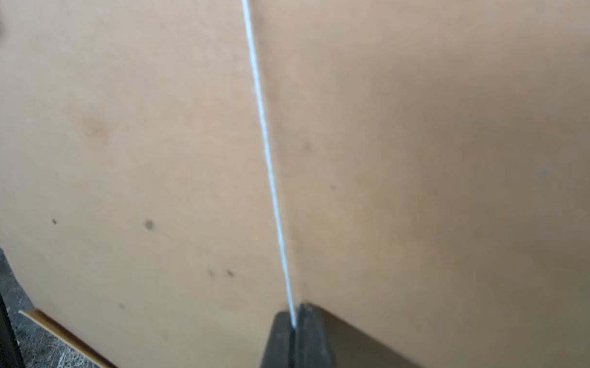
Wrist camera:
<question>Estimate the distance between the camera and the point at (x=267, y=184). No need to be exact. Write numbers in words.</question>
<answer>eight centimetres</answer>
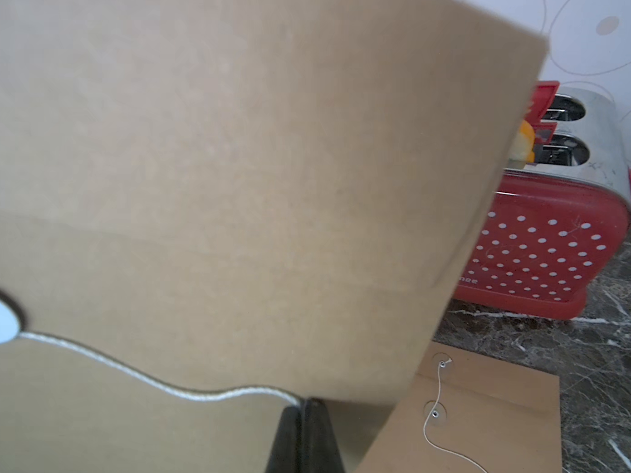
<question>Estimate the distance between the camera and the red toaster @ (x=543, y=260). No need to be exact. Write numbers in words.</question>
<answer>thirty-two centimetres</answer>
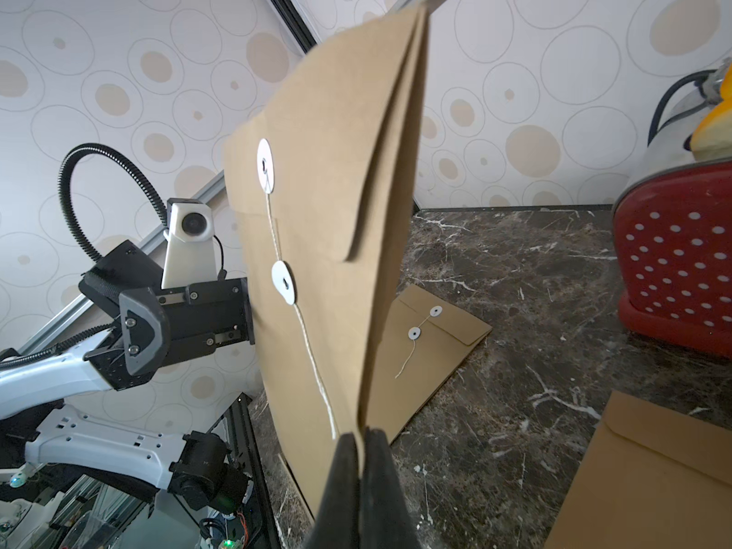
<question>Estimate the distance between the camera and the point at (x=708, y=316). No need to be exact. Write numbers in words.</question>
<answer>twenty-nine centimetres</answer>
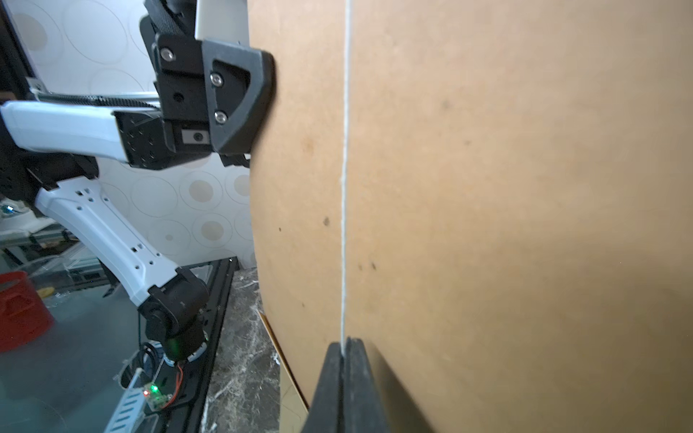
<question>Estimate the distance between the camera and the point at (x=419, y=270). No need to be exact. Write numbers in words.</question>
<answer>seven centimetres</answer>
